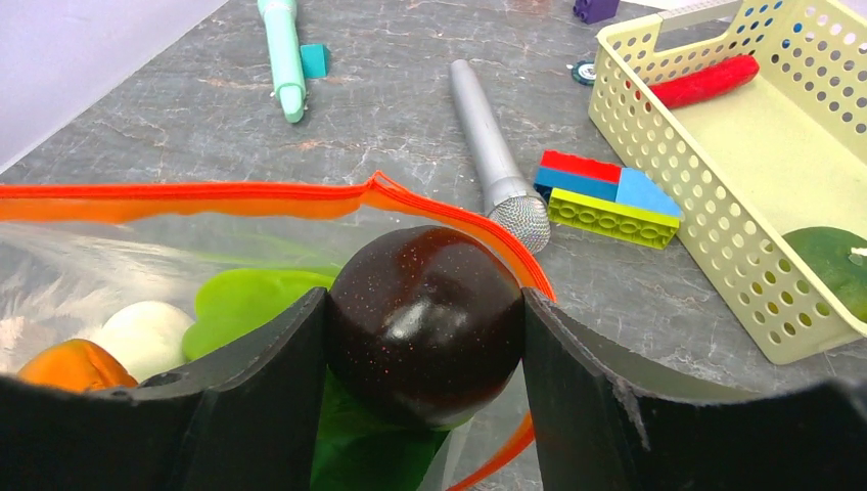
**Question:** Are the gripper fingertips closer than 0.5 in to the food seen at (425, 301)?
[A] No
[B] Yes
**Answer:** [A]

